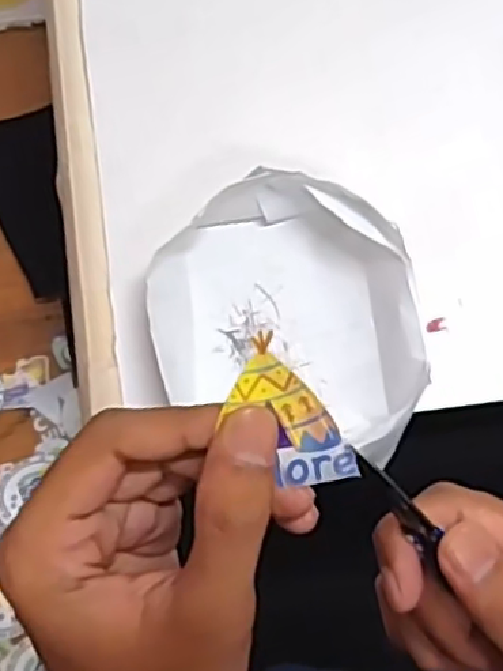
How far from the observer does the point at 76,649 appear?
240 mm

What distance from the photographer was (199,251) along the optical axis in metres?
0.565

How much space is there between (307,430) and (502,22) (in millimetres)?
471

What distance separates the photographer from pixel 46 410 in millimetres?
710

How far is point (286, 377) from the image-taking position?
240 mm

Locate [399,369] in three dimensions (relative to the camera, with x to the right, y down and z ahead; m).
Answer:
(0.092, 0.021, 0.519)

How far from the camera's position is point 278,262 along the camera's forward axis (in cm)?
56.5

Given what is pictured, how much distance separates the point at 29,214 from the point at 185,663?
0.580 metres

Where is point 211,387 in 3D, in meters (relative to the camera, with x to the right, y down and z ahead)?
(-0.026, 0.034, 0.549)

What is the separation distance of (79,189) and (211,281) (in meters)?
0.117

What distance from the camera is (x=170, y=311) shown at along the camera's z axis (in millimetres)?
555

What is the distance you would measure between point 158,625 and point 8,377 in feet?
1.693

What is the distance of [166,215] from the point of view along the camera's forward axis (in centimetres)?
57.4

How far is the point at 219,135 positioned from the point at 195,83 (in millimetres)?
43

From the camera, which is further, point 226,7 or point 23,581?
point 226,7

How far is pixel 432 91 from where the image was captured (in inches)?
23.72

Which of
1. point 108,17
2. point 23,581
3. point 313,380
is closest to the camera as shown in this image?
point 23,581

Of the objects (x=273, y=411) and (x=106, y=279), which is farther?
(x=106, y=279)

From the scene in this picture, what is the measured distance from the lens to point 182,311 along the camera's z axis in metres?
0.555

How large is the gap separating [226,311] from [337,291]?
7.6 cm

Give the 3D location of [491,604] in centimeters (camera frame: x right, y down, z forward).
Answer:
(7.4, 8.3, 25.3)

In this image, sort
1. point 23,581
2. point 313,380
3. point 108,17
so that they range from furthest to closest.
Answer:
point 108,17
point 313,380
point 23,581

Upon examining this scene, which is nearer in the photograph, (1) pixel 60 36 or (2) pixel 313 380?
(2) pixel 313 380
